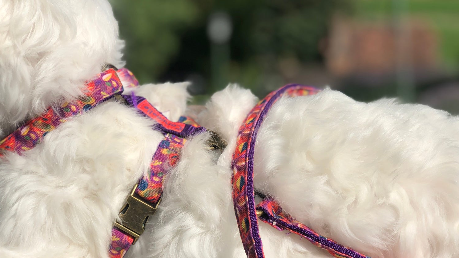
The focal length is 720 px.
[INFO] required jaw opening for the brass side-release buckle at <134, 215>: 2 centimeters
